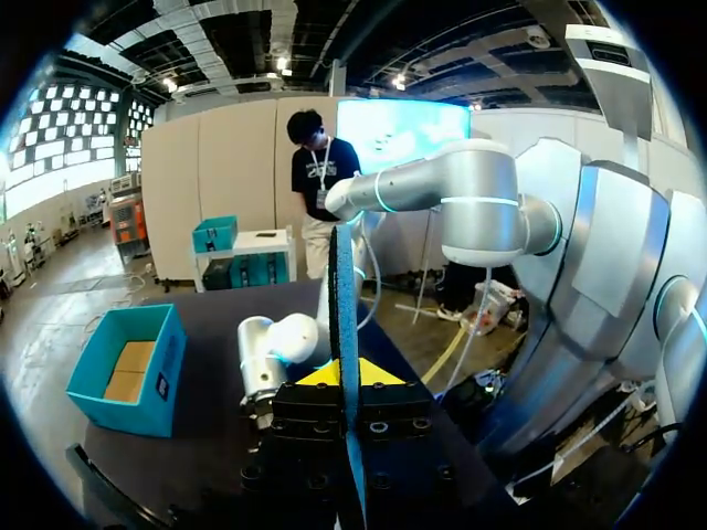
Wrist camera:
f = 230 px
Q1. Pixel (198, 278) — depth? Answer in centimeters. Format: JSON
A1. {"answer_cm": 145.7}

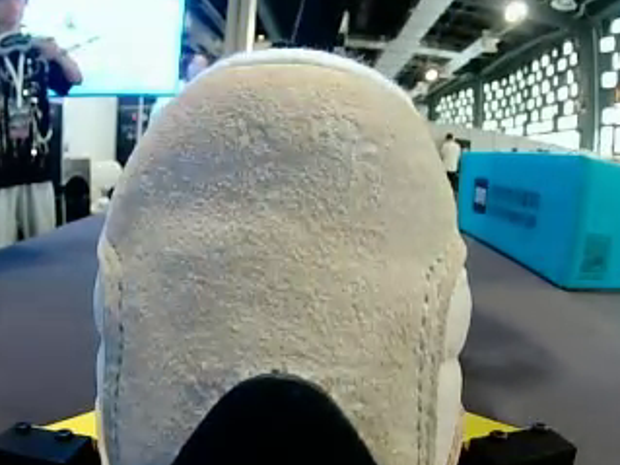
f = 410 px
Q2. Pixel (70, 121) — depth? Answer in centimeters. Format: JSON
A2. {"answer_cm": 305.9}

